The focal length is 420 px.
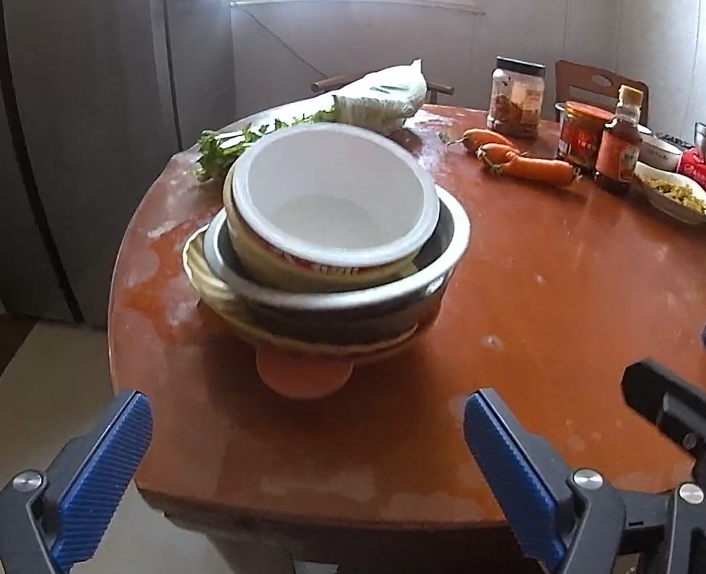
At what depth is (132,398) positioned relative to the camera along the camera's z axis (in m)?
0.100

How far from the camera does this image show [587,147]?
529 mm

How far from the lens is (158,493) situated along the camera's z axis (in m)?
0.162

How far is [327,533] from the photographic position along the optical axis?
0.165m

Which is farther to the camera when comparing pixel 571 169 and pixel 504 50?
pixel 504 50

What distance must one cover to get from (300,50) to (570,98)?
3.183 ft

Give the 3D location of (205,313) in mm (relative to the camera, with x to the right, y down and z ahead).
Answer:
(-97, 18, 264)

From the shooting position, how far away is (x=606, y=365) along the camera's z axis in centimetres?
24.4

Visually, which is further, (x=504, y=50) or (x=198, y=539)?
(x=504, y=50)

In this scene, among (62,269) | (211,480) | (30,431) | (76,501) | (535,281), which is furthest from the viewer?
(62,269)

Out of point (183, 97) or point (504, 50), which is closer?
point (183, 97)

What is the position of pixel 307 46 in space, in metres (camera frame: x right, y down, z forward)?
(-0.146, -0.858, 1.301)

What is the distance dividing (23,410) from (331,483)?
127.6 centimetres

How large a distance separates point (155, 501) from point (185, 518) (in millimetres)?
19

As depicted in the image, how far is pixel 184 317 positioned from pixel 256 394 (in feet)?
0.272

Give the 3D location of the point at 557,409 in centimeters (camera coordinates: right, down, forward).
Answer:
(12.1, 7.1, 21.6)

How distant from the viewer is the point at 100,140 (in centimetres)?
83.9

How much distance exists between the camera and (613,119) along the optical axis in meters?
0.466

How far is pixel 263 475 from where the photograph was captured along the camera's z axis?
17.7cm

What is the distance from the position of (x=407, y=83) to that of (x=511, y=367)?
52.4 centimetres

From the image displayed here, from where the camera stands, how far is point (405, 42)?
1.307 meters

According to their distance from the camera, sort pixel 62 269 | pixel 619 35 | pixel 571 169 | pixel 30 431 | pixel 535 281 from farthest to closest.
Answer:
pixel 619 35
pixel 62 269
pixel 30 431
pixel 571 169
pixel 535 281

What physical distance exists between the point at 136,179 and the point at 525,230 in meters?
0.904
